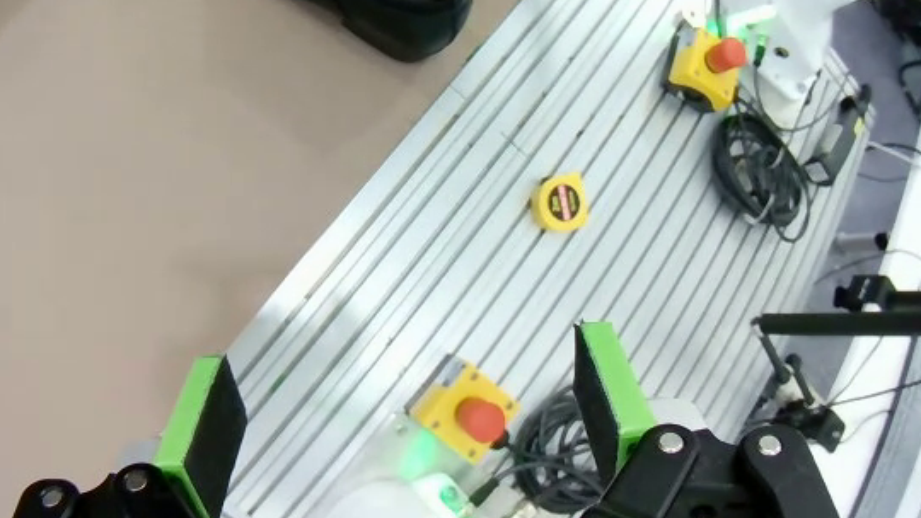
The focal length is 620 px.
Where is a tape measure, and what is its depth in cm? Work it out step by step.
Location: (560, 203)
Endpoints: (552, 176), (564, 232)
Span in pixels = sqrt((564 - 552)^2 + (232 - 176)^2) = 57 px
Physical span ≈ 6.1 cm
Distance from the camera = focal length * physical span / span in pixels = 620 * 6.1 / 57 = 66.4 cm
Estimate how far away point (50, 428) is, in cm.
38.1
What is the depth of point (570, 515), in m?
0.600
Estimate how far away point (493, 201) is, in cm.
64.1
